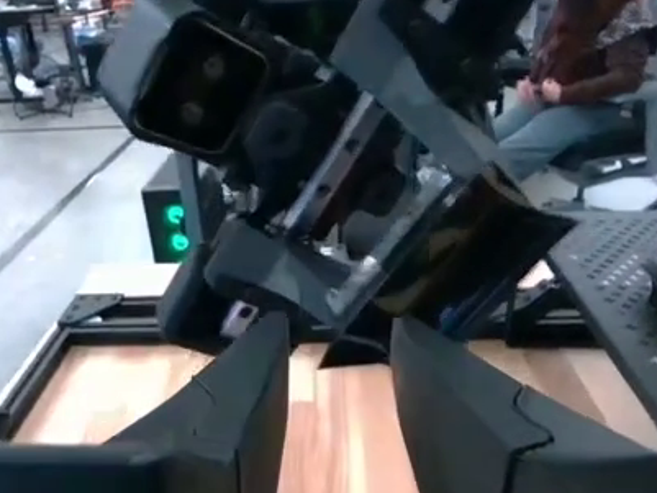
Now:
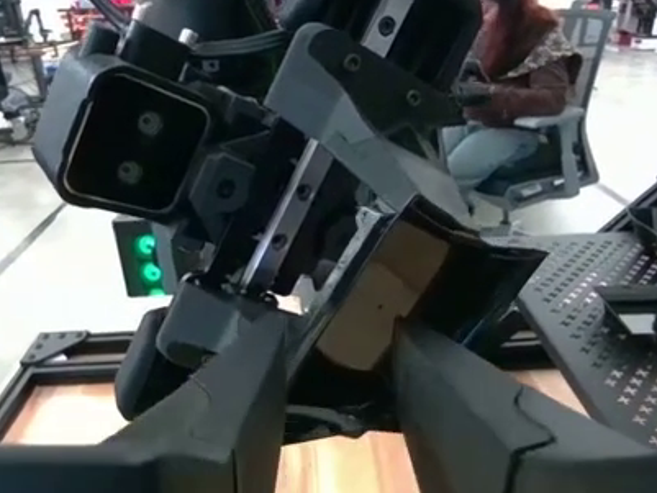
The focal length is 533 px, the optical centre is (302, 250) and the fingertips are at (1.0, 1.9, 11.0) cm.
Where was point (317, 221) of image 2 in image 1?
[359, 174]
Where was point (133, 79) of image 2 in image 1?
[205, 23]
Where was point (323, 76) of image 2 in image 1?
[389, 38]
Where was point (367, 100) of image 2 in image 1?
[427, 64]
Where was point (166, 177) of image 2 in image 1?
[222, 120]
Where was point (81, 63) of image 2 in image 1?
[155, 5]
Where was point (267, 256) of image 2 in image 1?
[311, 203]
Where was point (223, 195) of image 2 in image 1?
[276, 142]
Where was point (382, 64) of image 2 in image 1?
[441, 30]
